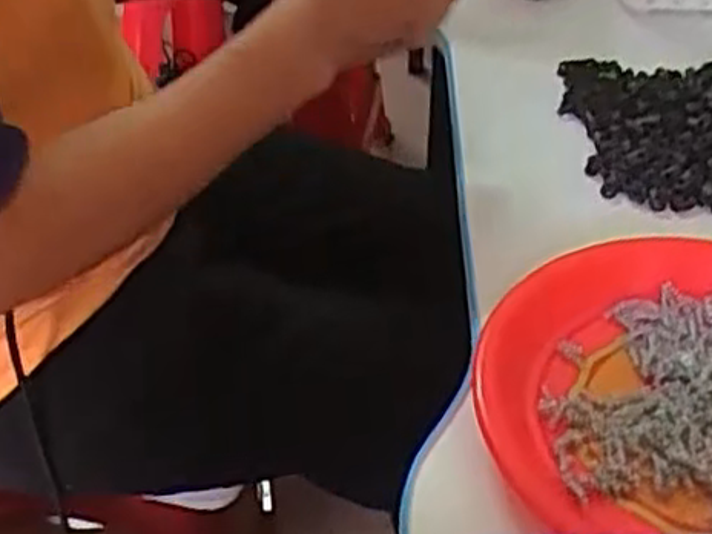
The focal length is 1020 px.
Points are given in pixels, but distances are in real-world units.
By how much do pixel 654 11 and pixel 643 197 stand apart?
250mm

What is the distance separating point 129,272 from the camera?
67.9 cm

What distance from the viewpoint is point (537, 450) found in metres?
0.496

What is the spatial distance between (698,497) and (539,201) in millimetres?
235

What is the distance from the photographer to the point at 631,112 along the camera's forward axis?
2.248ft

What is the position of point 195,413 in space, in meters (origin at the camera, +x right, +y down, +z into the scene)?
(-0.100, 0.091, 0.654)

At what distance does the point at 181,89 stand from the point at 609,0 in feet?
1.418

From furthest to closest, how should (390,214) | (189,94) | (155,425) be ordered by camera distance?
1. (390,214)
2. (155,425)
3. (189,94)

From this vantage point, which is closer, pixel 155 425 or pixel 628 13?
pixel 155 425

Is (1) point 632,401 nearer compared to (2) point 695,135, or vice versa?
(1) point 632,401

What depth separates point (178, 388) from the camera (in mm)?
655

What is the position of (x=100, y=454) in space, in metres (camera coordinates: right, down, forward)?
(-0.159, 0.117, 0.658)

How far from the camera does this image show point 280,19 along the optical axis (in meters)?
0.556

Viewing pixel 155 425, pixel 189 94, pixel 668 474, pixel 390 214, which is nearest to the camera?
pixel 668 474

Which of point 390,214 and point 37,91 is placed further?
point 390,214

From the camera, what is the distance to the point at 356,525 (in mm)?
1120

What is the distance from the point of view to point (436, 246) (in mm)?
768

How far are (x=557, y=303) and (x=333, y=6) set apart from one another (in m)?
0.203

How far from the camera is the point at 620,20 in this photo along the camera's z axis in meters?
0.818

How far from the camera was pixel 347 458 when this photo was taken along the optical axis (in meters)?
0.683

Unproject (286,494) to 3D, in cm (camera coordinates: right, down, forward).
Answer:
(-7.3, 23.9, 110.1)

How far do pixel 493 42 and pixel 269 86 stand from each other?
346 mm

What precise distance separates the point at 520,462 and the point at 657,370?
0.092m
